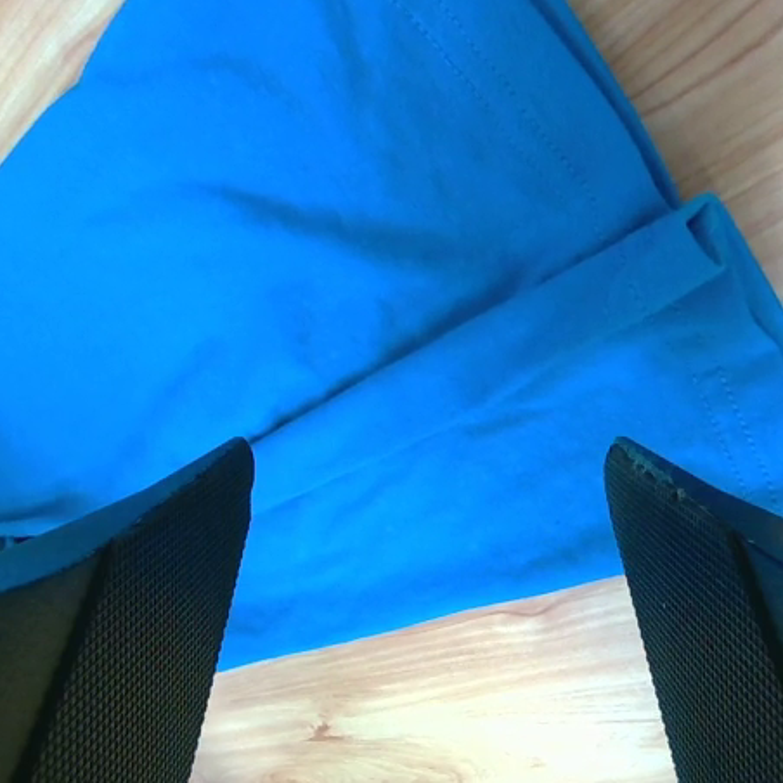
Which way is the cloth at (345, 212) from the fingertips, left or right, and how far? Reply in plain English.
2.2 centimeters left, approximately.
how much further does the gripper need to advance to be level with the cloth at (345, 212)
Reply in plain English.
Still 6.1 centimeters.
